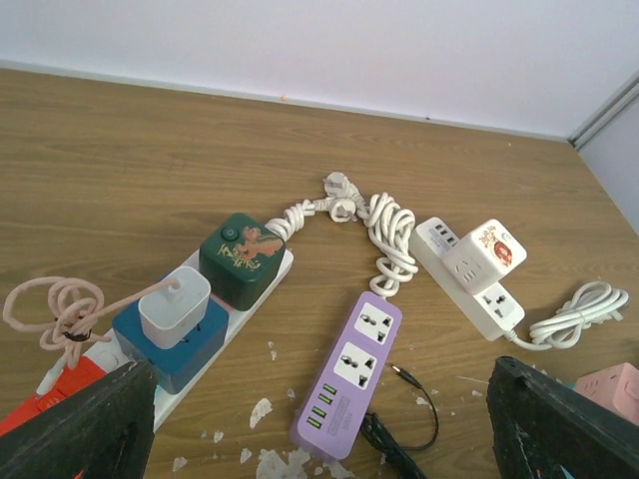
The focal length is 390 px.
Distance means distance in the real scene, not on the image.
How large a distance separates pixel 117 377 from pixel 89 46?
22.01 inches

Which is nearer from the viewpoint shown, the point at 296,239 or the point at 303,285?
the point at 303,285

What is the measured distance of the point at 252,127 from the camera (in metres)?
0.540

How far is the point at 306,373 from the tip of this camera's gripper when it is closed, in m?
0.290

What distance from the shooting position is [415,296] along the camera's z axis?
46.0cm

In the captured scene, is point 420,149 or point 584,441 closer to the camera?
point 584,441

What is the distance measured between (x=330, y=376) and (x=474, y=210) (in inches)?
14.36

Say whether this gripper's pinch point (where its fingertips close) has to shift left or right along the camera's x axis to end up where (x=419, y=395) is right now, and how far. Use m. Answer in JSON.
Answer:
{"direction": "right", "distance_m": 0.101}

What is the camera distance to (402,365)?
0.405 meters

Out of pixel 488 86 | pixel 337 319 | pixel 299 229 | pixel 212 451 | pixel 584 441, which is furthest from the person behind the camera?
pixel 488 86

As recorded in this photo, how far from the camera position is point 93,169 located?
0.429 metres

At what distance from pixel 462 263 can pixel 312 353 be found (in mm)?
191

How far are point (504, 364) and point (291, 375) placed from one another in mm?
302

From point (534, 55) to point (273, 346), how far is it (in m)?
0.624

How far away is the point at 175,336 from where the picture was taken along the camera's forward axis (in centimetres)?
25.1

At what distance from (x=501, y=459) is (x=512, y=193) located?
0.624 metres

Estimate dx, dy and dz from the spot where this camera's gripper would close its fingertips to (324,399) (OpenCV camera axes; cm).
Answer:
(0.5, 9.9, 23.8)

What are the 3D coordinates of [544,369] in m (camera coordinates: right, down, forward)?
(0.265, 0.147, 0.453)

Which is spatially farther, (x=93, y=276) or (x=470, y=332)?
(x=470, y=332)

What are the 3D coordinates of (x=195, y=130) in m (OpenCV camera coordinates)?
(-0.159, -0.147, 0.507)

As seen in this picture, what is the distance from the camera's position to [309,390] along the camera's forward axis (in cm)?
35.5

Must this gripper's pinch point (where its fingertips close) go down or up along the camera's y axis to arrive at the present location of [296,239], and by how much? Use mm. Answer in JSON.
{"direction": "up", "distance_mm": 38}

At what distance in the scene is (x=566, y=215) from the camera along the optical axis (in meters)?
0.644

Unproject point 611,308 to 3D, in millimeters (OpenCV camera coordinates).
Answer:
(367, 82, 484)

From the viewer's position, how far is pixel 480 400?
16.06 inches

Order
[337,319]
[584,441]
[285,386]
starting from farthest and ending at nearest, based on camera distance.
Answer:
[337,319]
[285,386]
[584,441]

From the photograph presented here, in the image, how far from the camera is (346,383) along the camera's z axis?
34.5 cm
